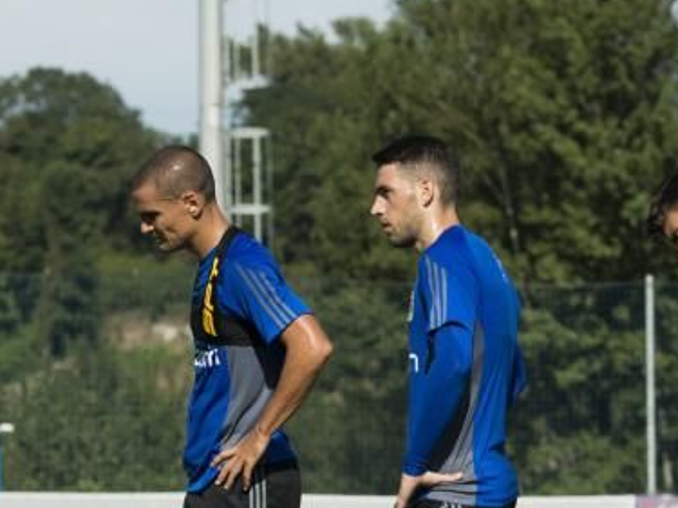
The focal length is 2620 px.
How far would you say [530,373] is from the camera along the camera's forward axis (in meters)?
27.3

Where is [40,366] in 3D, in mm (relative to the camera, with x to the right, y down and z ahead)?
(-3121, 1177, 27644)

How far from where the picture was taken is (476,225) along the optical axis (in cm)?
4790

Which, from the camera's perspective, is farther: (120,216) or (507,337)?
(120,216)

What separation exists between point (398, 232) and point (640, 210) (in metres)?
38.5

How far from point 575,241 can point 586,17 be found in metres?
4.02

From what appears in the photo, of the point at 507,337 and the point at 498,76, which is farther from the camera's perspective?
the point at 498,76

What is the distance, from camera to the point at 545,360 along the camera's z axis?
28279mm

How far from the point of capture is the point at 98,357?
27824 mm

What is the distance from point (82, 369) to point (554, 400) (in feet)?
16.5

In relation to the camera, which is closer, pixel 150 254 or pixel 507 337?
pixel 507 337

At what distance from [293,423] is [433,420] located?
19784 millimetres

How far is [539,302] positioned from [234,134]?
996 cm

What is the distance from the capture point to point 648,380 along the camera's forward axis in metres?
28.2

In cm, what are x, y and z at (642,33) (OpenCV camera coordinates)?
(546, -397, 4724)

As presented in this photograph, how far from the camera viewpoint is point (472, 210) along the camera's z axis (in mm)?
47853

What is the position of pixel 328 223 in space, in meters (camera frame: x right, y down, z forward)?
(-0.21, -0.60, 51.95)

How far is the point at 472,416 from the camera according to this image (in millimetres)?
8084

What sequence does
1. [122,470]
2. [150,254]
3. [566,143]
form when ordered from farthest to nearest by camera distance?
[150,254] > [566,143] > [122,470]

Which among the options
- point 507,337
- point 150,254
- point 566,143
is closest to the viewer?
point 507,337

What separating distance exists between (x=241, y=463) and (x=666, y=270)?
39590mm

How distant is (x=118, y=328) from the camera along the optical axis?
27.9 meters

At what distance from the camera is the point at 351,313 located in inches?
1135
